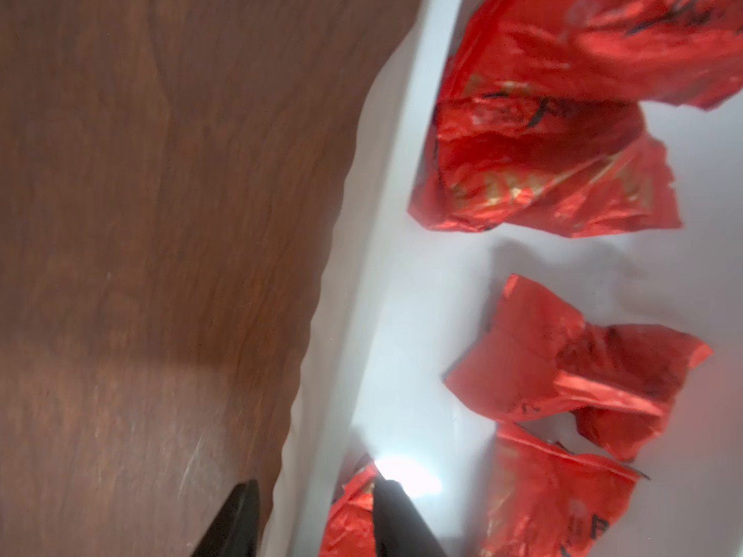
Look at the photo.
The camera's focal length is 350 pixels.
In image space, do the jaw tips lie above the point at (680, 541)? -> Yes.
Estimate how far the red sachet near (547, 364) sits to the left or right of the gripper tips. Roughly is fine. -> It's 82 mm right.
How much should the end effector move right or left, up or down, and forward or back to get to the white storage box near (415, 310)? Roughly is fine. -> Approximately 38 mm right, 17 mm up and 60 mm forward.
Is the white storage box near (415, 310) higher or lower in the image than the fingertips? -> In the image, the white storage box near (415, 310) appears higher than the fingertips.
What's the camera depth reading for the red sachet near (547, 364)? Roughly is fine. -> It's 127 mm away.
